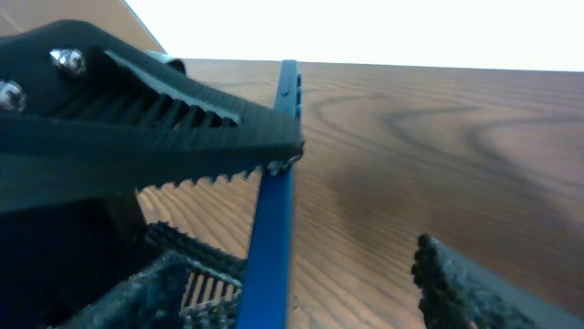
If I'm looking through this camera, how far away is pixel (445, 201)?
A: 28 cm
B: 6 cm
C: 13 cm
A

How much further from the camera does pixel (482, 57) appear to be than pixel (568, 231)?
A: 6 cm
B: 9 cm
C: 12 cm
C

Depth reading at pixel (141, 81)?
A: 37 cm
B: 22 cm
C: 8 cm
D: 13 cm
C

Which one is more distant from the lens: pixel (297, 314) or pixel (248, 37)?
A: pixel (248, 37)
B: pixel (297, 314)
A

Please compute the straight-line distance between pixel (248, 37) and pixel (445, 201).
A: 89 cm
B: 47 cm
B

